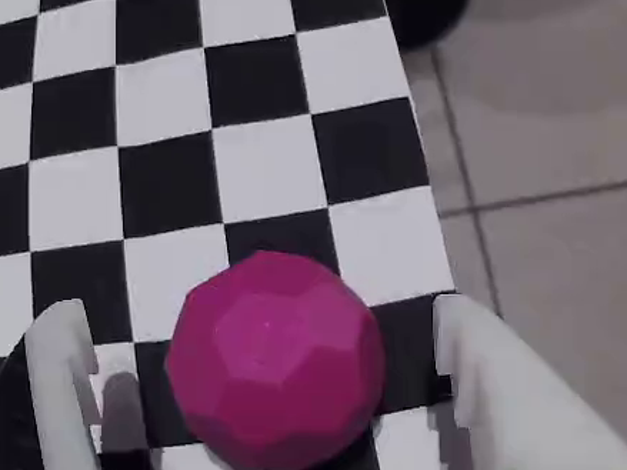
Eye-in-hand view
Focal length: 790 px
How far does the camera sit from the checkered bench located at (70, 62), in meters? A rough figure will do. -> 0.16 meters
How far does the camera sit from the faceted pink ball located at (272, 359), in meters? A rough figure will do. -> 0.11 meters
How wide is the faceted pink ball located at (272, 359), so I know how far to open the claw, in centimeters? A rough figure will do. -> 3 centimeters
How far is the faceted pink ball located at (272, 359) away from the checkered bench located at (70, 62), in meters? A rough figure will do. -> 0.09 meters
